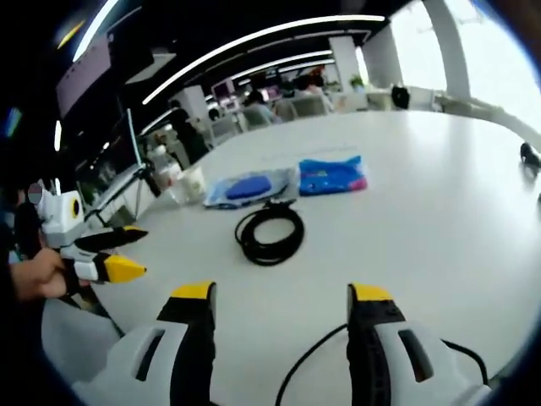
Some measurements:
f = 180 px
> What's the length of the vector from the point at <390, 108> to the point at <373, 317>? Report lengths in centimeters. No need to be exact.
Approximately 406 centimetres.
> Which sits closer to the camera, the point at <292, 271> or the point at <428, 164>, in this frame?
The point at <292, 271>.
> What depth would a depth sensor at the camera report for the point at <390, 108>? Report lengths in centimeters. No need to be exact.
Approximately 276 centimetres.
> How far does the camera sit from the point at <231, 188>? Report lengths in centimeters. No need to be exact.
Approximately 41 centimetres.
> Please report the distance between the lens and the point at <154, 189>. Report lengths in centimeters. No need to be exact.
Approximately 72 centimetres.
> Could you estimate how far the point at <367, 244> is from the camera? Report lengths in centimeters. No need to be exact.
Approximately 21 centimetres.
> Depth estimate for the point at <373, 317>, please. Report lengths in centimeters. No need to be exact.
Approximately 6 centimetres.
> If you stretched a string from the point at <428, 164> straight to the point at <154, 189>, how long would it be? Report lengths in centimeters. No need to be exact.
Approximately 105 centimetres.
